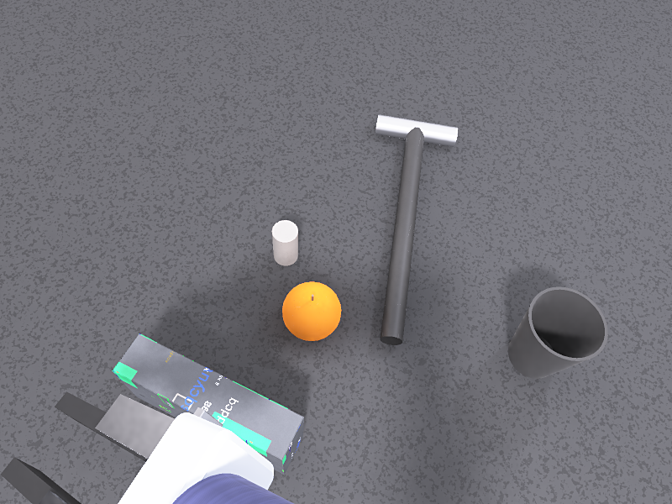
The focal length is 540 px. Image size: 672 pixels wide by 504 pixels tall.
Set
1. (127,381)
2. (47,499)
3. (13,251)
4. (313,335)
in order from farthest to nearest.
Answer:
(13,251)
(313,335)
(127,381)
(47,499)

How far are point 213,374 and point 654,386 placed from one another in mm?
476

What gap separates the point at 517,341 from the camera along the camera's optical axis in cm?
56.9

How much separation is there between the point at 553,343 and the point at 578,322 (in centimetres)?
5.2

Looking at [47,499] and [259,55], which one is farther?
[259,55]

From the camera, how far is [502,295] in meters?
0.64

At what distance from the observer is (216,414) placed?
46.9 centimetres

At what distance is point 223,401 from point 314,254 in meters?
0.23

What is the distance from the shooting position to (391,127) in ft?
2.42

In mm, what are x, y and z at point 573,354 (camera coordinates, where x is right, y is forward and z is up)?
(248, 567, -107)

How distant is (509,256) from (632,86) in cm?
39.7

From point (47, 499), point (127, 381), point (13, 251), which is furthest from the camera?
point (13, 251)

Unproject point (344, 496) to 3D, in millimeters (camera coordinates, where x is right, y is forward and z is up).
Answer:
(9, 523, -235)

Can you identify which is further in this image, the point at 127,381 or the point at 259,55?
the point at 259,55

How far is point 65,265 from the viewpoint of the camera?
62.7 centimetres

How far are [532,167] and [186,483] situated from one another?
657mm

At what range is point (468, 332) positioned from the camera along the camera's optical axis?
617 millimetres

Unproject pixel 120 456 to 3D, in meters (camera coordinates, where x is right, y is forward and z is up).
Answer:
(-0.210, 0.529, -0.199)

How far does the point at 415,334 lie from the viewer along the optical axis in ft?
2.01

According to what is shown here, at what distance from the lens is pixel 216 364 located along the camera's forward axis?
1.902 feet

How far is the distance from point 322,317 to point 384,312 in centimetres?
8.2

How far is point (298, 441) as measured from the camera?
521 millimetres
